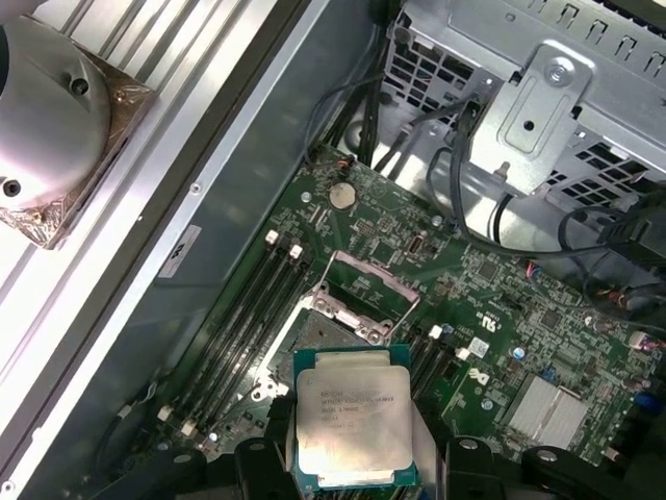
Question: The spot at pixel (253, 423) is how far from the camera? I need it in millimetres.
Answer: 304 millimetres.

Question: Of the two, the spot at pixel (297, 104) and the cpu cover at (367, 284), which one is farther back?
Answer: The cpu cover at (367, 284).

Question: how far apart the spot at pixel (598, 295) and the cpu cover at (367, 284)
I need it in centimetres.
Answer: 17.1 centimetres.

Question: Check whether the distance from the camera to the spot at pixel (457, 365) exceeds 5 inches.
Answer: Yes.

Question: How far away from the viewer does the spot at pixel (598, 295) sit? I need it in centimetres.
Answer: 30.3 centimetres.

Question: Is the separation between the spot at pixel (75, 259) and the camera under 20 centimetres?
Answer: No.

